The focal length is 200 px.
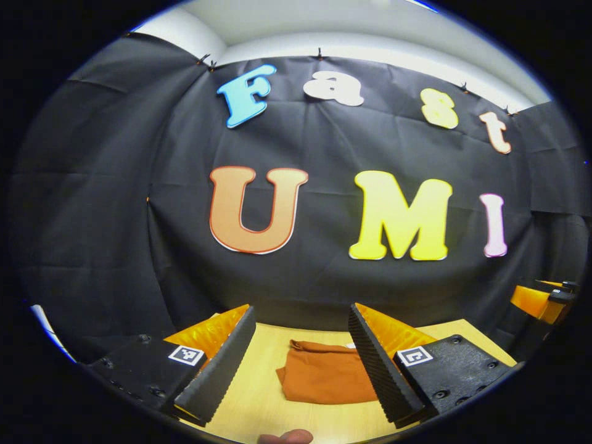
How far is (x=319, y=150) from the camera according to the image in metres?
0.252

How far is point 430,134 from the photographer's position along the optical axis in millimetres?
213

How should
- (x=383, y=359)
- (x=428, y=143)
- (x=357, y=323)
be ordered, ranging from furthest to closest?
(x=428, y=143), (x=357, y=323), (x=383, y=359)

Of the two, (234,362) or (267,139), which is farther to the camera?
(267,139)

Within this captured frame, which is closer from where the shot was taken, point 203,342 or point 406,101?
point 203,342

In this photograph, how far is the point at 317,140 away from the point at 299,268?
204mm

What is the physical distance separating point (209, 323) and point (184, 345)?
3.2 cm

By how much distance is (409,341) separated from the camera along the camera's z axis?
7.2cm

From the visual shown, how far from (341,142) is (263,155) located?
0.361 feet

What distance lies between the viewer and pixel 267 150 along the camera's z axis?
26.2cm

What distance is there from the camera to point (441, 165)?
21.4 cm

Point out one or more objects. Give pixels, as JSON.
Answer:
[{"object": "desk", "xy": [259, 394]}]

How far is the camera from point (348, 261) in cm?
25.6

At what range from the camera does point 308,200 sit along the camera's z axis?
0.260 m

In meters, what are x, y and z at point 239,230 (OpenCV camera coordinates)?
(-0.079, 0.014, 0.268)

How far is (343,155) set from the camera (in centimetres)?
24.7

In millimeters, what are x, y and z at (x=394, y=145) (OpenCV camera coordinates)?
(133, -120, 228)

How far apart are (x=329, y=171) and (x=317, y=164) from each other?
0.020 metres
